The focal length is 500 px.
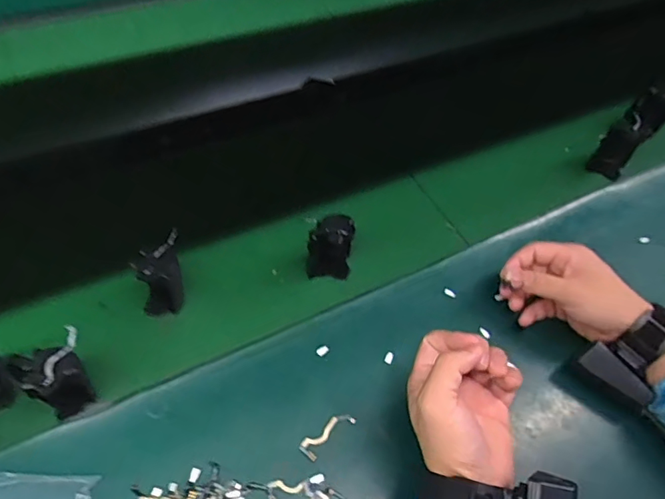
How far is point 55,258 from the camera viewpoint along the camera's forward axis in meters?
0.674

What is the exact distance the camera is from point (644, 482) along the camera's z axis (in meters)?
0.452

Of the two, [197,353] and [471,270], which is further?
[471,270]

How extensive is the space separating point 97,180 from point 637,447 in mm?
677

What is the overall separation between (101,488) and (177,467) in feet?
0.192

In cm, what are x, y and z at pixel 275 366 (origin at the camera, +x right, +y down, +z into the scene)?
(-5.4, 11.0, 47.4)

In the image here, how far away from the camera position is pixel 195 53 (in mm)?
745

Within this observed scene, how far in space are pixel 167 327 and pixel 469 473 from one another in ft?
1.005

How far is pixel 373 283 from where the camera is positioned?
54.0 centimetres

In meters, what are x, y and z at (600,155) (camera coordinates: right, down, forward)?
(0.360, -0.126, 0.677)

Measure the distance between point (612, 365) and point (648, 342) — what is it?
0.037 meters

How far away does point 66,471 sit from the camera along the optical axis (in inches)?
15.91

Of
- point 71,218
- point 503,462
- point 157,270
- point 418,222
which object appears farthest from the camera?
point 71,218

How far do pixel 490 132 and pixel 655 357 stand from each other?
2.118 ft

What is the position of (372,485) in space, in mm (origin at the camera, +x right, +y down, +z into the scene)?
(34, 198, 423)

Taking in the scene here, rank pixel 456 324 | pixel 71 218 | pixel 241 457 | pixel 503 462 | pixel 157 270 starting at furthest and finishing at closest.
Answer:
1. pixel 71 218
2. pixel 456 324
3. pixel 157 270
4. pixel 241 457
5. pixel 503 462

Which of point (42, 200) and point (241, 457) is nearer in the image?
point (241, 457)

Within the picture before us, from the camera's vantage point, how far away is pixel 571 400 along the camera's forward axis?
0.487 meters

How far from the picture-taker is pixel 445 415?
351 millimetres

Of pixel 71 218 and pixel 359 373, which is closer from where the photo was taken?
pixel 359 373

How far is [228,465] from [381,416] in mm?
140

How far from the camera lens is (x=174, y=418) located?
0.439m

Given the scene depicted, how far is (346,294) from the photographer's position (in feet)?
1.737
